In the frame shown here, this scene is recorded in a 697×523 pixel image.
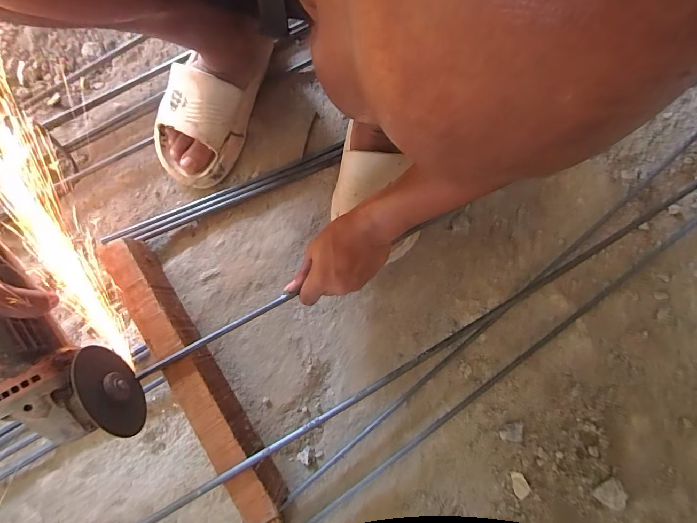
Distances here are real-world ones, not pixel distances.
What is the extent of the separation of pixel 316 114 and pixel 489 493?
55.8 centimetres

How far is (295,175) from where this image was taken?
0.501 meters

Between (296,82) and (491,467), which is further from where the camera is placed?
(296,82)

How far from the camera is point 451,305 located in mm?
461

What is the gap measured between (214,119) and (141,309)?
263mm

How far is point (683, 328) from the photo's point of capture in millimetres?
453

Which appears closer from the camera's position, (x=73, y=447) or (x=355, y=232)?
(x=355, y=232)

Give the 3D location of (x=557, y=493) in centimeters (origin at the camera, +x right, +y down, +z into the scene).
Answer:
(25.7, 28.5, 41.5)

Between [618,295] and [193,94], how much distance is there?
2.070 ft

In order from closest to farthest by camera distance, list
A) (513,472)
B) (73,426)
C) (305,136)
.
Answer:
(73,426)
(513,472)
(305,136)

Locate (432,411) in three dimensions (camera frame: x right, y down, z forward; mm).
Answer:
(108, 191, 436)

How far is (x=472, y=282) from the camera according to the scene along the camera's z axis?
466 mm

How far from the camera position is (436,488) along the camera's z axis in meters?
0.421

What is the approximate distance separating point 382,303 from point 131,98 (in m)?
0.504

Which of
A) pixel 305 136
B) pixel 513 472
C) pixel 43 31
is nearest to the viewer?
pixel 513 472

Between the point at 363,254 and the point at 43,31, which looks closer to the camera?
the point at 363,254

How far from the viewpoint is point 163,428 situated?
0.432m

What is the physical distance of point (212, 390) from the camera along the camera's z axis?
0.395m

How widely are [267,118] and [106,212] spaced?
0.886ft

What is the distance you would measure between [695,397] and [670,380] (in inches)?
1.29

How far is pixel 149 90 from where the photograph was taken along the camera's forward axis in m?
0.542

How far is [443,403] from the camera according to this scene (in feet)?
1.429

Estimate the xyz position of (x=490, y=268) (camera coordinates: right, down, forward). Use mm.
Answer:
(197, 10, 473)
